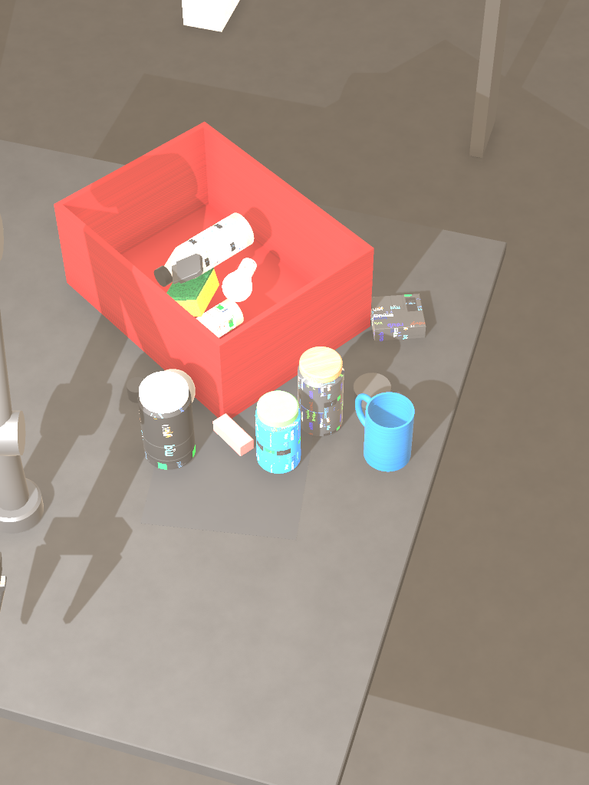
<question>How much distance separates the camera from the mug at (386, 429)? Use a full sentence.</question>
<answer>The camera depth at the mug at (386, 429) is 2.11 m.</answer>
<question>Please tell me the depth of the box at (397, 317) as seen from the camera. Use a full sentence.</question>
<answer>In camera coordinates, the box at (397, 317) has a depth of 2.34 m.</answer>
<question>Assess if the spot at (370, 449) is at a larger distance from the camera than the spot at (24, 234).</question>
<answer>No</answer>
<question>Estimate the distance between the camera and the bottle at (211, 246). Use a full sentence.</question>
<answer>The camera's distance to the bottle at (211, 246) comes out to 2.32 m.</answer>
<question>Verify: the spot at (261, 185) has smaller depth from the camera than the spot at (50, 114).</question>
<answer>Yes</answer>
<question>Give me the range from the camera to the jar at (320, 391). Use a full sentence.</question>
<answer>The jar at (320, 391) appears at a camera distance of 2.14 m.</answer>
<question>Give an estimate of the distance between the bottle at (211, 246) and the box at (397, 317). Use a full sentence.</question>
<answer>The distance from the bottle at (211, 246) to the box at (397, 317) is 0.31 m.</answer>
